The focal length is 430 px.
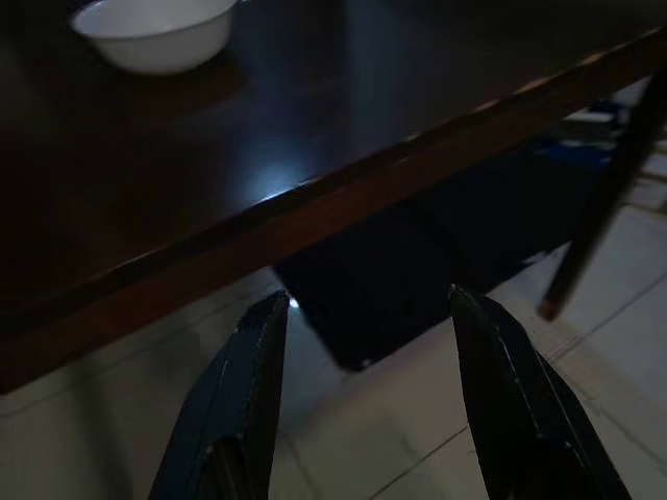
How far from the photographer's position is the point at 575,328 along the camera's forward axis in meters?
0.973

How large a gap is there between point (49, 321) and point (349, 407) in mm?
718

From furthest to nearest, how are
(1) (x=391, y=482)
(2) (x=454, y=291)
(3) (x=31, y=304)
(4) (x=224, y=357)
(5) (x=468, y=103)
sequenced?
(1) (x=391, y=482)
(5) (x=468, y=103)
(3) (x=31, y=304)
(2) (x=454, y=291)
(4) (x=224, y=357)

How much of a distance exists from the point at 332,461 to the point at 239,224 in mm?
684

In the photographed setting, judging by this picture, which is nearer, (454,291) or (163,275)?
(454,291)

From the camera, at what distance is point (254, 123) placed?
330 mm

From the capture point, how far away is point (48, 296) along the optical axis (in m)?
0.237

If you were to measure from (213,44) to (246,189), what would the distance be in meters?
0.183

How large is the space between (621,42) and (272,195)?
1.138 ft

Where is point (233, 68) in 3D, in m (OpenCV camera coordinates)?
(-0.095, -0.167, 0.394)

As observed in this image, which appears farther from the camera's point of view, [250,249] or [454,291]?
[250,249]

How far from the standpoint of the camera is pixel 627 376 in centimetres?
87.9

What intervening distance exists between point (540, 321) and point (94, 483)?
991 millimetres

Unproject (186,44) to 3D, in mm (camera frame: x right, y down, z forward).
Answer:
(-129, -176, 365)

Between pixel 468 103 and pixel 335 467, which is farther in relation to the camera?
pixel 335 467

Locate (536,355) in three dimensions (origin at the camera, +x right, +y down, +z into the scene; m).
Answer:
(0.038, 0.020, 0.081)

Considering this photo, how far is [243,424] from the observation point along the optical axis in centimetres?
6.7

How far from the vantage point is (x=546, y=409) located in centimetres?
6.9

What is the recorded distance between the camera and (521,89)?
13.30 inches

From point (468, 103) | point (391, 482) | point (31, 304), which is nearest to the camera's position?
point (31, 304)

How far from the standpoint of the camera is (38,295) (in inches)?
9.36

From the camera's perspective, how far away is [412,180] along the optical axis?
1.051 feet

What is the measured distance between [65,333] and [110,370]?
81.9 cm
